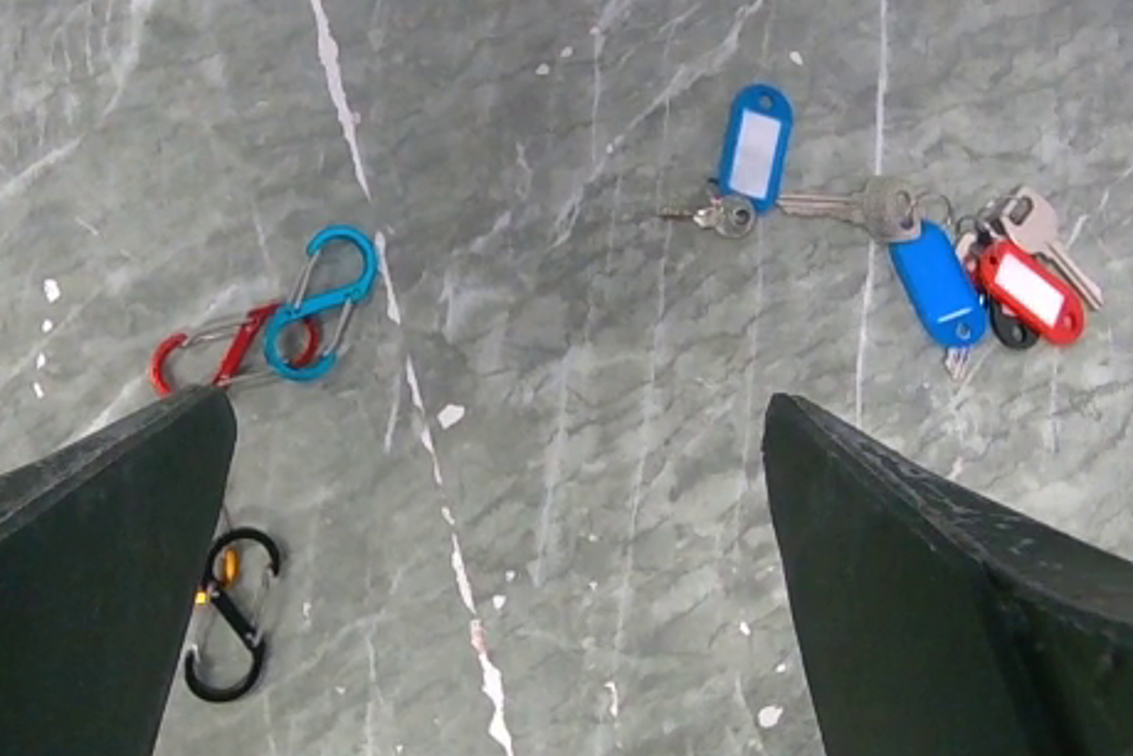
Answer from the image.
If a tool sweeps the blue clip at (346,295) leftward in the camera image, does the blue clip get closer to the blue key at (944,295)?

no

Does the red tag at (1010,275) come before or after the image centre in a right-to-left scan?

before

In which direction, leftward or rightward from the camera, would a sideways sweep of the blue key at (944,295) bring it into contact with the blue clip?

leftward

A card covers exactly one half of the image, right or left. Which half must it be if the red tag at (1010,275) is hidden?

right

